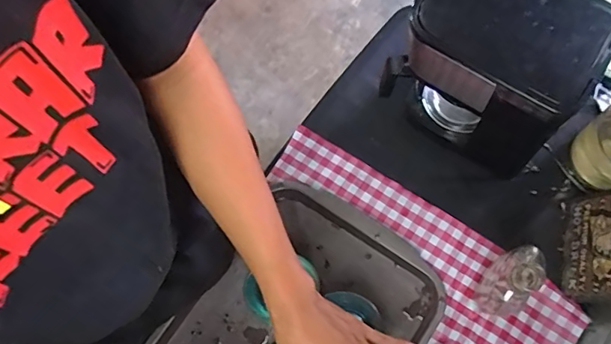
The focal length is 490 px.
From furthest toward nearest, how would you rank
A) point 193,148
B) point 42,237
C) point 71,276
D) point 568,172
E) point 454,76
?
point 568,172
point 454,76
point 193,148
point 71,276
point 42,237

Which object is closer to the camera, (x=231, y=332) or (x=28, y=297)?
(x=28, y=297)

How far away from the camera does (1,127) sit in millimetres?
268

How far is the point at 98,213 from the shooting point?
0.37m

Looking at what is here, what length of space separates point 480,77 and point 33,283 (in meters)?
0.40

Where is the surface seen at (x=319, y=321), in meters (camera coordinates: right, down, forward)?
(0.016, 0.147, 0.478)

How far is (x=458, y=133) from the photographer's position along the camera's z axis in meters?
0.67

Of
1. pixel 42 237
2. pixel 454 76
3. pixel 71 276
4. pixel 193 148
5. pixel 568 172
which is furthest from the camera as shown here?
pixel 568 172

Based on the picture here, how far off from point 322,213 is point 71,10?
464 mm

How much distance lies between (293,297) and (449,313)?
27.9cm

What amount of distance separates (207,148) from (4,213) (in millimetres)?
153

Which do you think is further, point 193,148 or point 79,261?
point 193,148

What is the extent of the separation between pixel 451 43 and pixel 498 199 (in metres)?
0.30

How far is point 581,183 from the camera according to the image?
644 millimetres

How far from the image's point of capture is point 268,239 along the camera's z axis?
1.487ft

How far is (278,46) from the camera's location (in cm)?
158.3

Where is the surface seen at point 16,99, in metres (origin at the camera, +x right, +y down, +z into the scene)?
(-0.134, -0.034, 0.268)

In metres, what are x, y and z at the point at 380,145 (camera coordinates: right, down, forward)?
(0.113, -0.038, 0.713)

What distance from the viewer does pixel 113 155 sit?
1.142 ft

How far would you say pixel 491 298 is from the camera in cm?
60.3

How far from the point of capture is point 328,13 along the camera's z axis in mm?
1582

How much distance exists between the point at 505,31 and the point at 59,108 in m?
0.38

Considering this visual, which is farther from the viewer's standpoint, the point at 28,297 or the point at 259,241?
the point at 259,241
